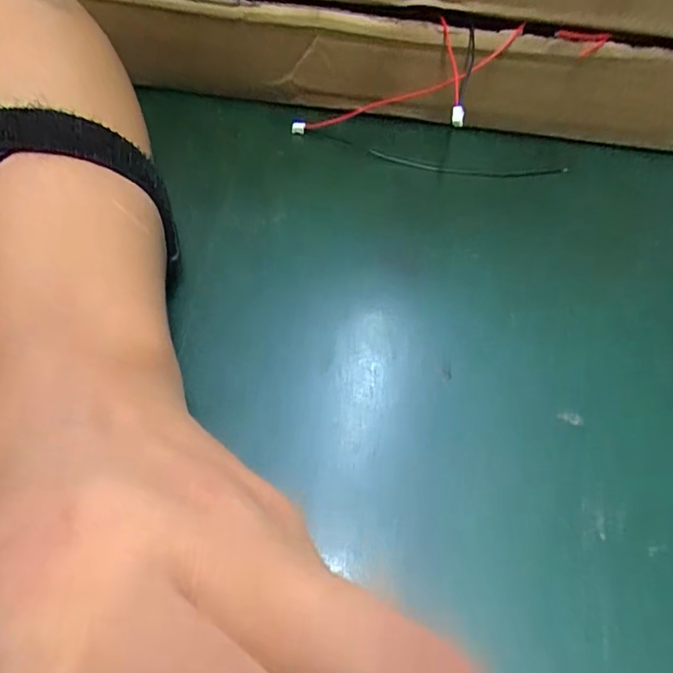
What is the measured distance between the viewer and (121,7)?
0.272 m

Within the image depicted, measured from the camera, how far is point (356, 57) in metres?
0.278

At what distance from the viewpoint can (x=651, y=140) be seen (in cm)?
29.9

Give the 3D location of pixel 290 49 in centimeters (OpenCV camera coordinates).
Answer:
(-2.5, -15.1, 28.3)

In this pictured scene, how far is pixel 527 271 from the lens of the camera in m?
0.301

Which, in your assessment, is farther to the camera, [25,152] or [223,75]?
[223,75]

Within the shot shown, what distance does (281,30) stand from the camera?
0.902ft

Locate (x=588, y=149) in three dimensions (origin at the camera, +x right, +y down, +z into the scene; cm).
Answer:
(14.2, -10.5, 30.3)

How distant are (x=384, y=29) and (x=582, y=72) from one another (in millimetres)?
99

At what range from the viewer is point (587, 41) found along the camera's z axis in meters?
0.257

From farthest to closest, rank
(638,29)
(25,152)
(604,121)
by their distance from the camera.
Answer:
(604,121)
(638,29)
(25,152)

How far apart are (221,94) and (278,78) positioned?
0.125ft

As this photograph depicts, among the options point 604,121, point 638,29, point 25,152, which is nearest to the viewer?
point 25,152

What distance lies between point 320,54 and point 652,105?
175mm

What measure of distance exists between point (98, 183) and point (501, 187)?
0.208 m

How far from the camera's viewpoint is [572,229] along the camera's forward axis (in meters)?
0.289

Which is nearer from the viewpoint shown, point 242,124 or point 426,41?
point 426,41

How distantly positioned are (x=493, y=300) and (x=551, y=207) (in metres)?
0.058

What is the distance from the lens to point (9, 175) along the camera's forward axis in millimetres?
166

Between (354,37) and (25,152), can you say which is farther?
(354,37)

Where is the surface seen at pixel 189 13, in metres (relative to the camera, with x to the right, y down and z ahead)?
(-0.075, -0.163, 0.271)

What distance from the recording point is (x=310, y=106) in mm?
311

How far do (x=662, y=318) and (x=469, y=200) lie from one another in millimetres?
114
